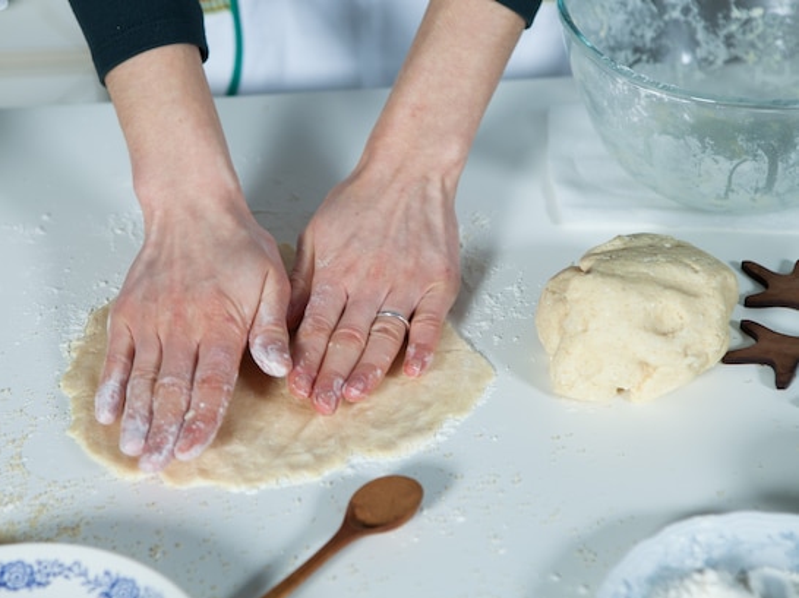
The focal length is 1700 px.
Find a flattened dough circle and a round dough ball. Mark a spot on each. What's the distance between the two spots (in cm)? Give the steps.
Flattened dough circle: at (287, 420), depth ~ 113.4 cm
Round dough ball: at (635, 318), depth ~ 113.1 cm
Gap across the image ~ 24.2 cm
Depth gap = 113.4 - 113.1 = 0.3 cm
Distance = sqrt(gap across the image**2 + depth gap**2) = sqrt(24.2**2 + 0.3**2) = 24.2 cm
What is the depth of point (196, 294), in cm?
116.3
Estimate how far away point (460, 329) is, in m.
1.215
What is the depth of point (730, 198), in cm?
126.2
